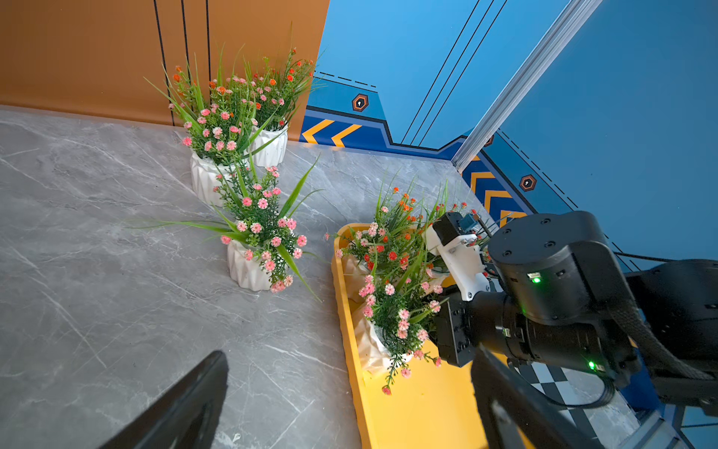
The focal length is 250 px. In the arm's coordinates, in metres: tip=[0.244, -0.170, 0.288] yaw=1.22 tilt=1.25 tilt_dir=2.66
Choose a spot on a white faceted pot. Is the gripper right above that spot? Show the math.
White faceted pot: pixel (245, 270)
Where the gripper would land: (259, 437)
Gap right in the image ≈ -0.062 m
Gap up in the image ≈ 0.158 m
Image right, in the arm's axes = (cos(yaw), sin(yaw)) = (cos(1.22), sin(1.22)) = (0.344, 0.939)
Image up, in the arm's axes = (-sin(yaw), cos(yaw)) = (-0.939, 0.344)
Move = gap right × image right + gap up × image up = -0.062 × (0.344, 0.939) + 0.158 × (-0.939, 0.344) = (-0.170, -0.004) m
Target = tip + move = (0.244, -0.170) + (-0.170, -0.004) = (0.074, -0.174) m
Distance to move = √((-0.170)² + (-0.004)²) = 0.170 m
Lined up (within 0.02 m)? 0.170 ≥ 0.02, so no
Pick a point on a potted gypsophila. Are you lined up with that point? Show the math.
Potted gypsophila: pixel (220, 119)
Where the gripper would land: (259, 437)
Gap right in the image ≈ -0.144 m
Gap up in the image ≈ 0.302 m
Image right, in the arm's axes = (cos(yaw), sin(yaw)) = (cos(1.22), sin(1.22)) = (0.344, 0.939)
Image up, in the arm's axes = (-sin(yaw), cos(yaw)) = (-0.939, 0.344)
Move = gap right × image right + gap up × image up = -0.144 × (0.344, 0.939) + 0.302 × (-0.939, 0.344) = (-0.333, -0.031) m
Target = tip + move = (0.244, -0.170) + (-0.333, -0.031) = (-0.089, -0.201) m
Distance to move = √((-0.333)² + (-0.031)²) = 0.334 m
Lined up (within 0.02 m)? 0.334 ≥ 0.02, so no
